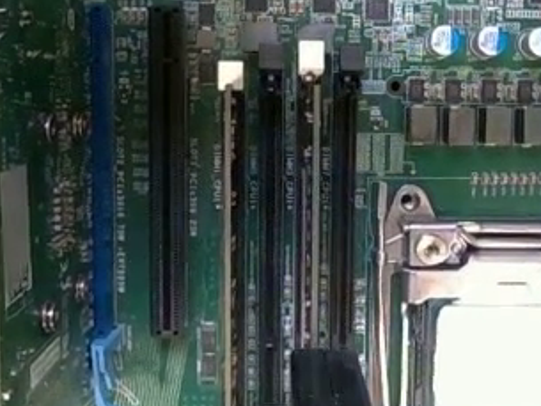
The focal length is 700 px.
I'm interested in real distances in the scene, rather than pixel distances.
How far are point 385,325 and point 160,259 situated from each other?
0.066 metres

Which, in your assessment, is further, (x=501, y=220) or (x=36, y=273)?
(x=501, y=220)

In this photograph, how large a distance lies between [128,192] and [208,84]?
3.8 cm

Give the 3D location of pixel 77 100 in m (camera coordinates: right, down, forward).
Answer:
(-0.048, -0.026, 0.171)

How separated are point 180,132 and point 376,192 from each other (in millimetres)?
58

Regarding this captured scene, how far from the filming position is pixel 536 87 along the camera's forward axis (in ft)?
0.634

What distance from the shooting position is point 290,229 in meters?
0.196

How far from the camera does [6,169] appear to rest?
0.431 feet

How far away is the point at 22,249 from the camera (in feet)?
0.461

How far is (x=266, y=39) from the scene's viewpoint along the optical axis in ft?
0.623

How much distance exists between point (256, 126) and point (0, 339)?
0.089m

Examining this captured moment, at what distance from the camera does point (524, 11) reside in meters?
0.191

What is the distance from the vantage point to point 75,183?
0.172 m

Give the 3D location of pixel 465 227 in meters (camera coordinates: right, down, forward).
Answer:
(0.054, 0.007, 0.196)

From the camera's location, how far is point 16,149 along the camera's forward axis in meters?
0.136

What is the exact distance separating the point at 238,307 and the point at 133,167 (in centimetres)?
4.9

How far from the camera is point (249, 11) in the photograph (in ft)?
0.624

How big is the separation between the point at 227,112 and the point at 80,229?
4.8 centimetres

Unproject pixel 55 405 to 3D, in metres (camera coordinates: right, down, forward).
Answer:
(-0.050, 0.046, 0.164)

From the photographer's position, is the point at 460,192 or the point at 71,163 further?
the point at 460,192
